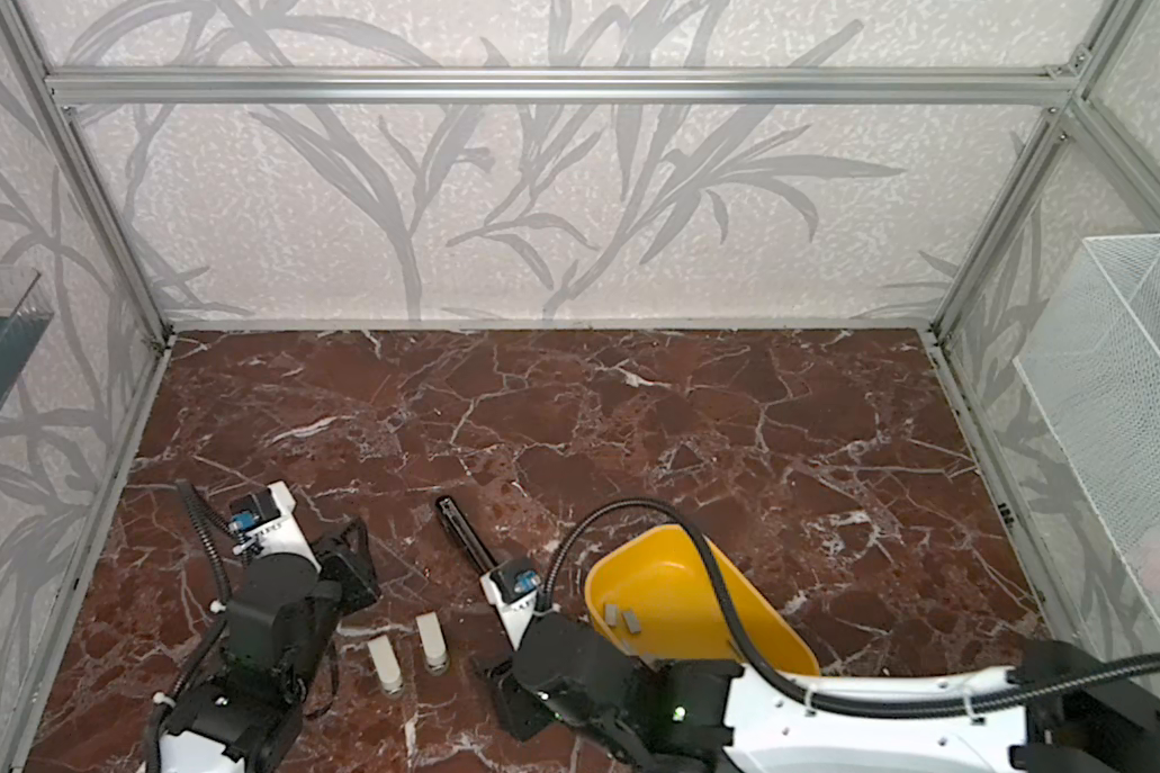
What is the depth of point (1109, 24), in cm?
90.2
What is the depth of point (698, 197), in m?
1.12
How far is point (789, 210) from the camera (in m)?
1.14
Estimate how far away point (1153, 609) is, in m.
0.74
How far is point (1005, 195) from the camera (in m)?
1.09
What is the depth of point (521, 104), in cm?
101.0
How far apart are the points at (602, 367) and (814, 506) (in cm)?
34.3
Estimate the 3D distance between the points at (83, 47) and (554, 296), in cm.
67.6
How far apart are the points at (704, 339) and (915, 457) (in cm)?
32.7
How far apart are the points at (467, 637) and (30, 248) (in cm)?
68.4
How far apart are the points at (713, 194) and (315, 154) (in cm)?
52.5
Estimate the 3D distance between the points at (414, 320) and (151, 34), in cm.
51.9
